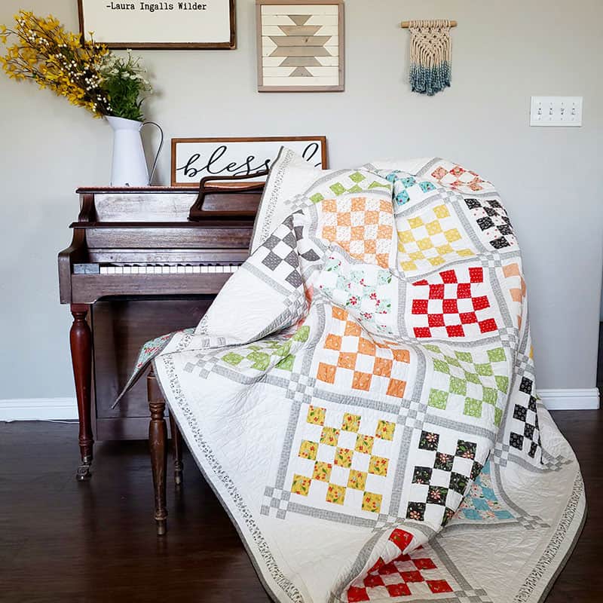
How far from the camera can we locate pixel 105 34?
254 centimetres

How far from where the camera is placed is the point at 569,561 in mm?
1627

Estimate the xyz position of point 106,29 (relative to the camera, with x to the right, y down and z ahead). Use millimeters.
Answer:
(-702, -979, 2537)

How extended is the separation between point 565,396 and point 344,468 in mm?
1582

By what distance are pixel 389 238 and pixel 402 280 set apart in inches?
4.9

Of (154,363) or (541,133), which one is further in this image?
(541,133)

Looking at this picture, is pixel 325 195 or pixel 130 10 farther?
pixel 130 10

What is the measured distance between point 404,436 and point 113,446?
126 cm

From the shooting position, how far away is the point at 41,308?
107 inches

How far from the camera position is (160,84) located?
2615mm

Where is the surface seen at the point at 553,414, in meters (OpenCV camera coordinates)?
(1.01, 0.45, 2.81)

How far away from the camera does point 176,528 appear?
1851mm

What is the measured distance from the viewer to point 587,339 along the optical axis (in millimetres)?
2867

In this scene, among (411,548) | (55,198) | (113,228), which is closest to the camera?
(411,548)

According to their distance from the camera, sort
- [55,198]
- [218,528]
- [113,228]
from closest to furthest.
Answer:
[218,528]
[113,228]
[55,198]

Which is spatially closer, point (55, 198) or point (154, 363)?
point (154, 363)

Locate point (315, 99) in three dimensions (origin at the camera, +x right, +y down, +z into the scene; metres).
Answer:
(0.05, -0.76, 2.65)

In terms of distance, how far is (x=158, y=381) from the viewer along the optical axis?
162 cm

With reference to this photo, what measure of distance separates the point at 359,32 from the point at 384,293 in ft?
3.99

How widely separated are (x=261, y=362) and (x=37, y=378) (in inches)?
58.7

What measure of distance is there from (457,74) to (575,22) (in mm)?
486

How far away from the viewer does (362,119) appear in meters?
2.68

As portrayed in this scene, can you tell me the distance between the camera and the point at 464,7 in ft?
8.64
